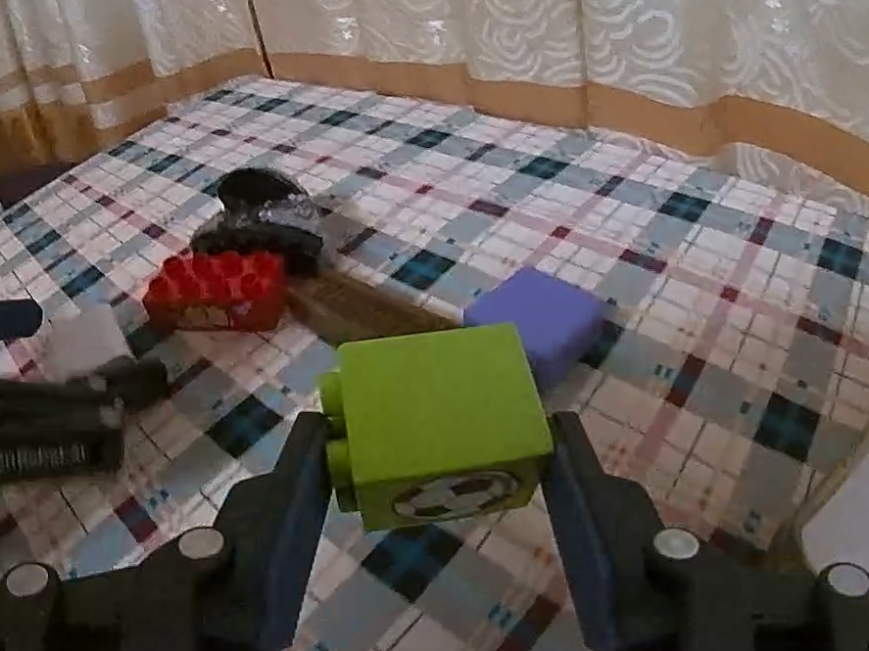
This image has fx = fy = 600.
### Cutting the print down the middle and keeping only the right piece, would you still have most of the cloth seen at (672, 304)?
yes

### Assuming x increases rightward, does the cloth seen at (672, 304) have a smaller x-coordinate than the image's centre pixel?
no

